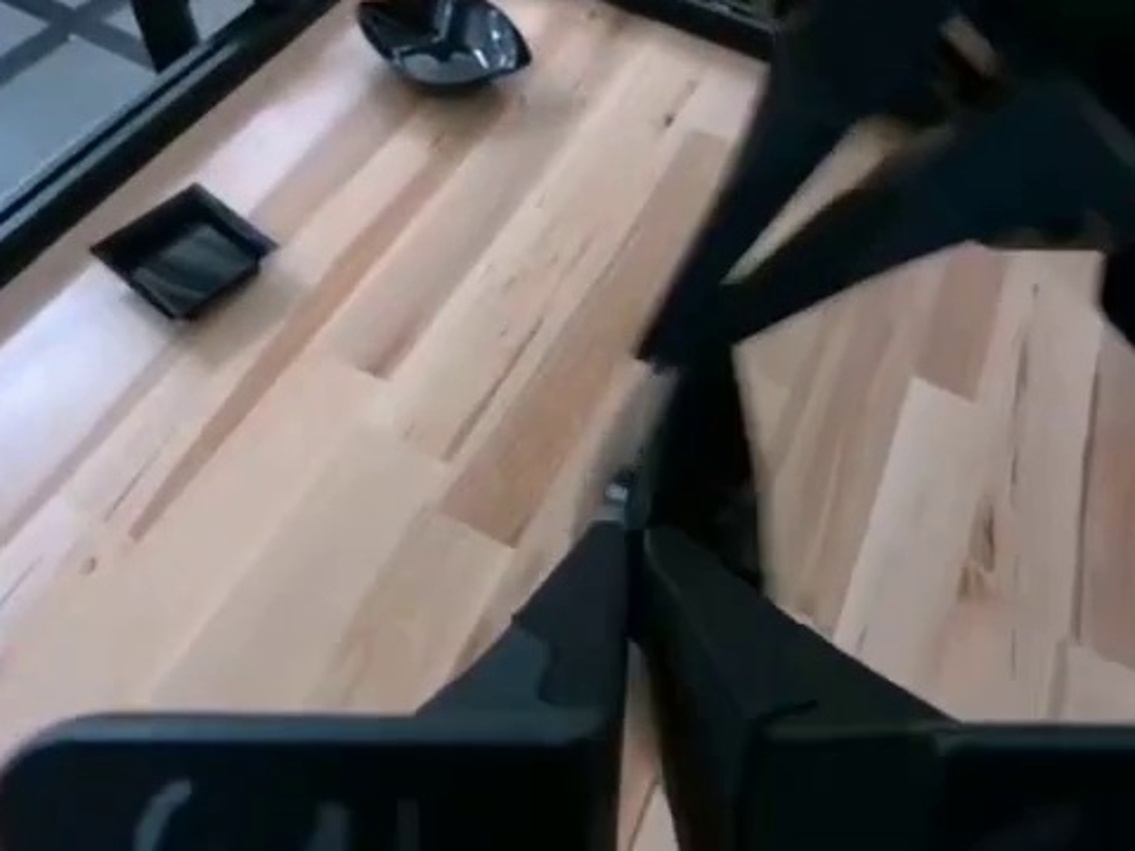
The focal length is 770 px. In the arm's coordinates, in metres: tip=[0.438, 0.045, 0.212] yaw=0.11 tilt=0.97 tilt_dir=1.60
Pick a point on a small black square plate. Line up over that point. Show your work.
Small black square plate: at (185, 251)
Where the gripper would land: (538, 810)
Offset right in the image ≈ -0.182 m
Offset up in the image ≈ 0.241 m
Image right, in the arm's axes = (cos(yaw), sin(yaw)) = (cos(0.11), sin(0.11)) = (0.994, 0.110)
Image up, in the arm's axes = (-sin(yaw), cos(yaw)) = (-0.110, 0.994)
Move = offset right · image right + offset up · image up = -0.182 · (0.994, 0.110) + 0.241 · (-0.110, 0.994) = (-0.207, 0.220) m
New position = tip + move = (0.438, 0.045) + (-0.207, 0.220) = (0.231, 0.265) m
Length of the move = √((-0.207)² + 0.220²) = 0.302 m
Lined up to begin with (within 0.02 m)? 0.302 ≥ 0.02, so no
